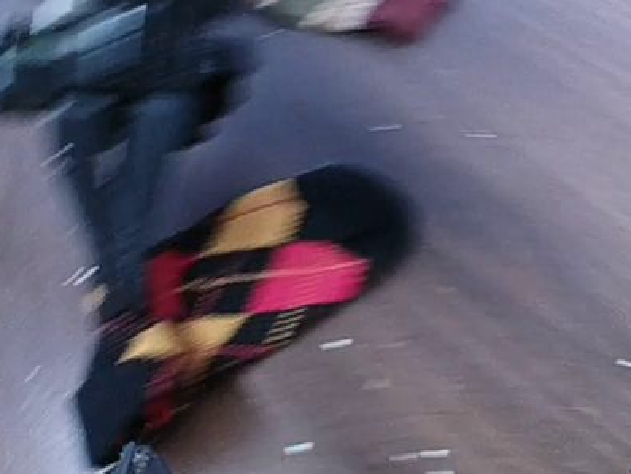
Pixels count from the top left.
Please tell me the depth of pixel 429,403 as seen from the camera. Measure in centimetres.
approx. 17.8 cm

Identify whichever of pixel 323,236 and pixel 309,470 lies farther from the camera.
pixel 323,236

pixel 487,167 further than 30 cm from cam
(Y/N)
N

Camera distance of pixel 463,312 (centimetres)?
approx. 19.6 cm

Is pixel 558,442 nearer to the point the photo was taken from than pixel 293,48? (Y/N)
Y

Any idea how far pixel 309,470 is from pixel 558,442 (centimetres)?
approx. 8.4 cm

